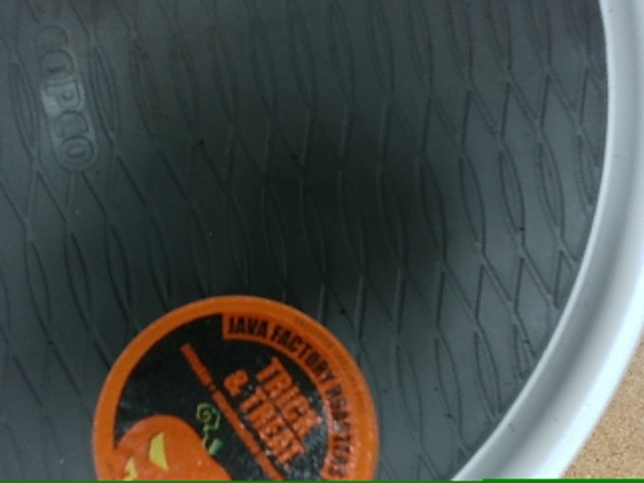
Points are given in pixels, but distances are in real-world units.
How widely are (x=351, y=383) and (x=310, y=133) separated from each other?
69mm

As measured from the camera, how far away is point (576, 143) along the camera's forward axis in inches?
6.13

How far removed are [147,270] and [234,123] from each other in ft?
0.140

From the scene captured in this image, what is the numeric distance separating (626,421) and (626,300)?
0.230 m

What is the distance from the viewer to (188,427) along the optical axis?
109 millimetres

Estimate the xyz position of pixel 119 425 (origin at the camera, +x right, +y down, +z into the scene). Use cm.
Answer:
(-3.7, 3.3, 10.9)

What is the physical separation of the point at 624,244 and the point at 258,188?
9.0 cm

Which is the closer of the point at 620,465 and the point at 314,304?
the point at 314,304

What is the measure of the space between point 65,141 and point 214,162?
0.120ft

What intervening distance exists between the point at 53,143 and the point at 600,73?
0.451 ft

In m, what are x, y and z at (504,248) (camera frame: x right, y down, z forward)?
(0.044, 0.002, 0.156)

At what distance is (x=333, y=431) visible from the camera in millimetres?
110

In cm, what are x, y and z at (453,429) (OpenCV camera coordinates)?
(3.1, 4.7, 15.5)

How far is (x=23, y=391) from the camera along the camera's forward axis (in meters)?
0.155

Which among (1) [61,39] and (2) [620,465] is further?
(2) [620,465]

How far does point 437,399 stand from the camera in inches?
6.13

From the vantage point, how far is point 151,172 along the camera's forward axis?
15.4cm

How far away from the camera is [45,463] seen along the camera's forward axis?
6.11 inches

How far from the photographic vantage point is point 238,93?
15.4cm

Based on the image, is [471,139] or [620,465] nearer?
[471,139]

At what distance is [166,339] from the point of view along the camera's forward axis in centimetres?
11.0
